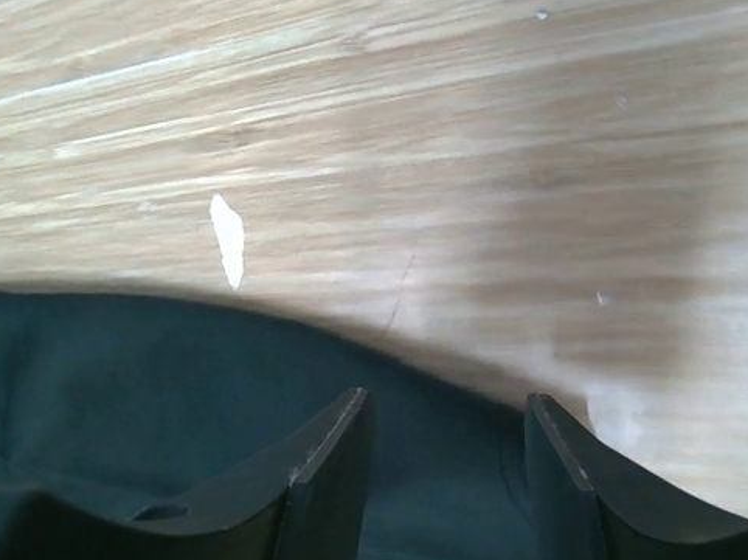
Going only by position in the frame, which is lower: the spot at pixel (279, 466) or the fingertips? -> The spot at pixel (279, 466) is lower in the frame.
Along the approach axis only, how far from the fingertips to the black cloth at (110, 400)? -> About 4.5cm, forward only.
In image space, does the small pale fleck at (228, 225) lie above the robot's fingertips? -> Yes.
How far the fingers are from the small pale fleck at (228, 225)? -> Approximately 9.5cm.
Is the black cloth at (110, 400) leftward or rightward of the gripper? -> From what I can see, left.
